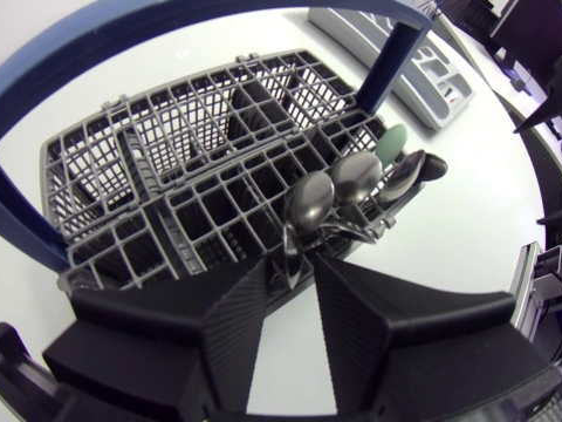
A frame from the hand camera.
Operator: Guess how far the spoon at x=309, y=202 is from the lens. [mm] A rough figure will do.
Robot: 116 millimeters.
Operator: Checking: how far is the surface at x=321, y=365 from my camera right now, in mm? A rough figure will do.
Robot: 218 millimeters.
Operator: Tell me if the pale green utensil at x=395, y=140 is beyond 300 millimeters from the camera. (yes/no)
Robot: No.
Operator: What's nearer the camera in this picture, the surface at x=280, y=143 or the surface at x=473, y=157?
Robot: The surface at x=280, y=143.
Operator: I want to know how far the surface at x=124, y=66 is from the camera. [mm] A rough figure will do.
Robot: 288 millimeters.
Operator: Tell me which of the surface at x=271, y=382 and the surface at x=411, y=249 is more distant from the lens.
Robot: The surface at x=411, y=249.
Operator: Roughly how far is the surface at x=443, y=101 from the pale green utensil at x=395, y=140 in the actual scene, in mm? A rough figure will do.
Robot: 363 millimeters.
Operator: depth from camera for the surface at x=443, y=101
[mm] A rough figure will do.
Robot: 384 millimeters.
